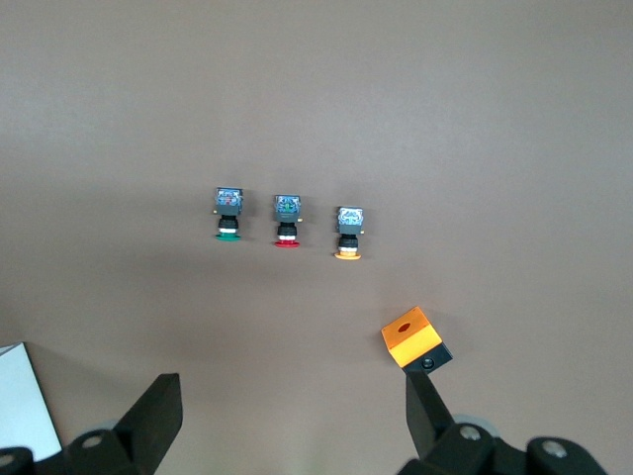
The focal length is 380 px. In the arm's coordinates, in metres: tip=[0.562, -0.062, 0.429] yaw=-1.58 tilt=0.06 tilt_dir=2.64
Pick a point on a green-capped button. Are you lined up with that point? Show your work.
Green-capped button: at (229, 215)
Where the gripper would land: (317, 230)
Error right in the image ≈ -0.128 m
Error up in the image ≈ 0.027 m
Image right, in the arm's axes = (cos(yaw), sin(yaw)) = (cos(-1.58), sin(-1.58)) = (-0.009, -1.000)
Image up, in the arm's axes = (-sin(yaw), cos(yaw)) = (1.000, -0.009)
Move = error right × image right + error up × image up = -0.128 × (-0.009, -1.000) + 0.027 × (1.000, -0.009) = (0.028, 0.128) m
Target = tip + move = (0.562, -0.062) + (0.028, 0.128) = (0.590, 0.066) m
Length of the move = √(0.028² + 0.128²) = 0.131 m
Lined up (within 0.02 m)? 0.131 ≥ 0.02, so no
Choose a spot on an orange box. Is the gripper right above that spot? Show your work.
Orange box: at (415, 335)
Where the gripper would land: (317, 230)
Error right in the image ≈ 0.139 m
Error up in the image ≈ -0.142 m
Image right, in the arm's axes = (cos(yaw), sin(yaw)) = (cos(-1.58), sin(-1.58)) = (-0.009, -1.000)
Image up, in the arm's axes = (-sin(yaw), cos(yaw)) = (1.000, -0.009)
Move = error right × image right + error up × image up = 0.139 × (-0.009, -1.000) + (-0.142) × (1.000, -0.009) = (-0.143, -0.138) m
Target = tip + move = (0.562, -0.062) + (-0.143, -0.138) = (0.419, -0.200) m
Length of the move = √((-0.143)² + (-0.138)²) = 0.199 m
Lined up (within 0.02 m)? 0.199 ≥ 0.02, so no
